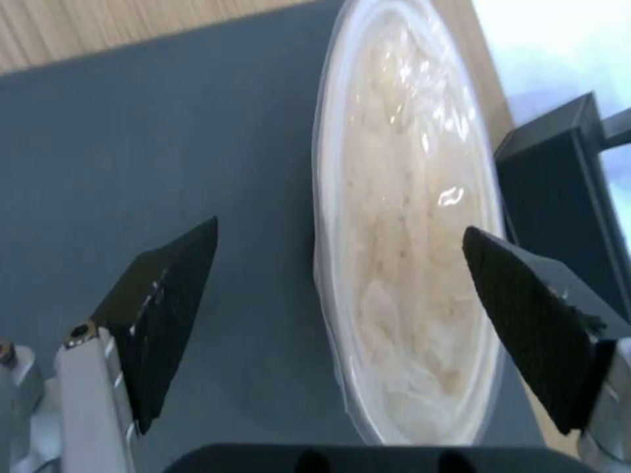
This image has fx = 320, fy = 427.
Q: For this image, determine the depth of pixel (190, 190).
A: 6.4 in
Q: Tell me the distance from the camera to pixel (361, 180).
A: 7.7 in
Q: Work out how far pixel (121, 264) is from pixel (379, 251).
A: 5.4 in
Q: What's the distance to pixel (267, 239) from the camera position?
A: 7.2 in
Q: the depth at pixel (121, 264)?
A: 5.4 in
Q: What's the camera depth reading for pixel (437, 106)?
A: 8.7 in
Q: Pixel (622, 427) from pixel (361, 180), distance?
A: 5.6 in
